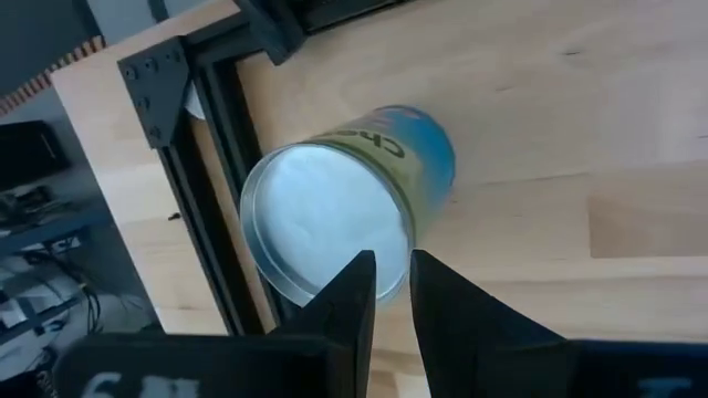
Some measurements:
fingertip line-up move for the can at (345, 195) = 14 mm to the left, then 16 mm up
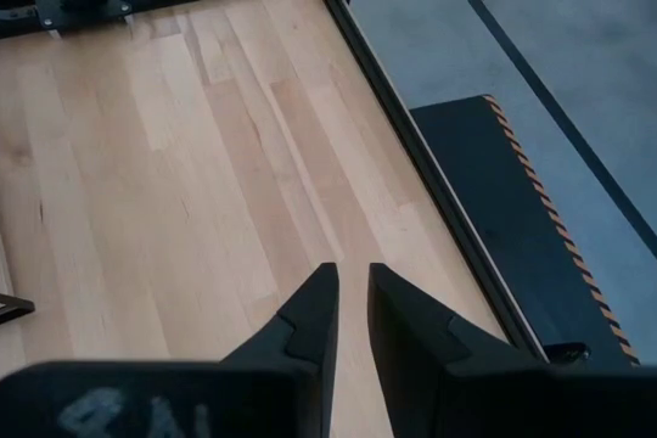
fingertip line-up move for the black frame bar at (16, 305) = 320 mm to the left, then 177 mm down
